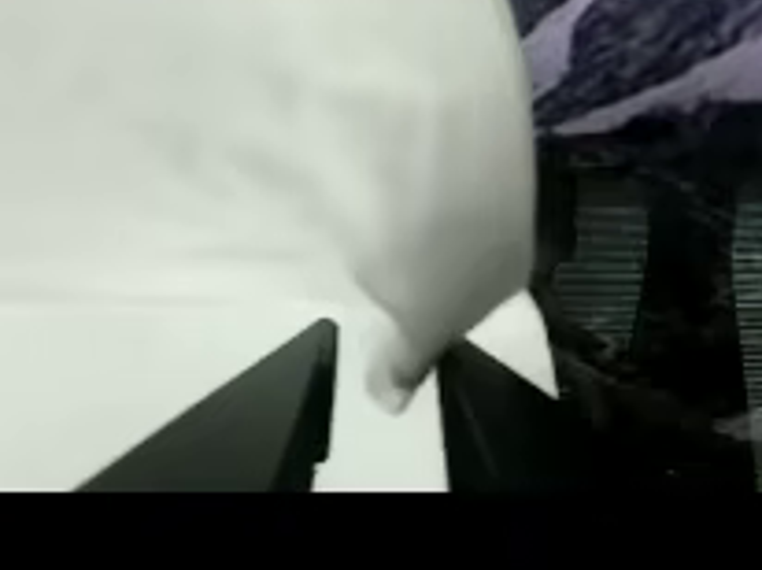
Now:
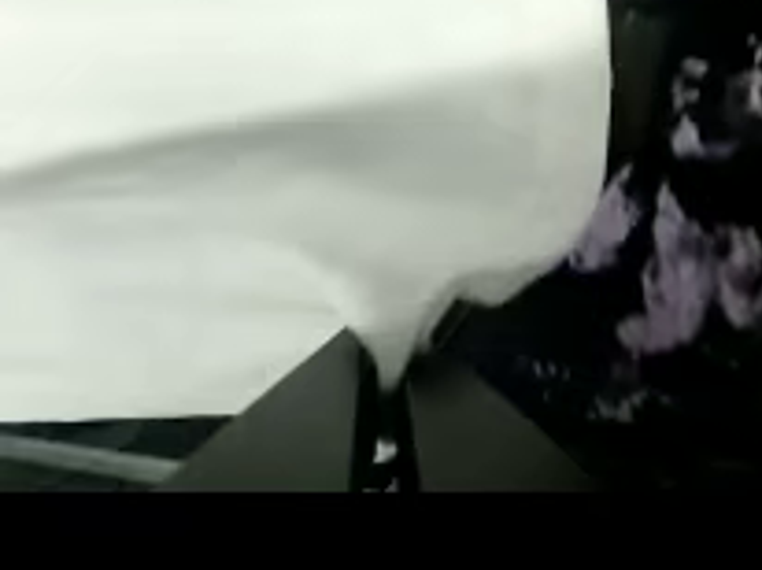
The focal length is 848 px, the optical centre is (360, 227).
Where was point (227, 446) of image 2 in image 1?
on the gripper
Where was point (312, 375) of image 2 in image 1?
on the gripper
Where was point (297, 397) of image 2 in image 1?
on the gripper
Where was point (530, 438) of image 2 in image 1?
on the gripper
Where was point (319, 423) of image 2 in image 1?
on the gripper
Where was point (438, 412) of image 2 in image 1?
on the gripper
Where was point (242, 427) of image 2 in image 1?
on the gripper
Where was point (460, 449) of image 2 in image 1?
on the gripper
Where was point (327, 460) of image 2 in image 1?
on the gripper
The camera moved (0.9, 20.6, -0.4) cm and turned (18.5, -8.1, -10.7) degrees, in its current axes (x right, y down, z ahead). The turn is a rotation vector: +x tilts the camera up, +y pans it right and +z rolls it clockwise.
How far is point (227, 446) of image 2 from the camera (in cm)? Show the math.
Same point in image 1: it moves with the camera, so can't triangulate
Depth ≈ 11.0 cm
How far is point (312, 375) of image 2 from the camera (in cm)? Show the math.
Same point in image 1: it moves with the camera, so can't triangulate
Depth ≈ 13.4 cm
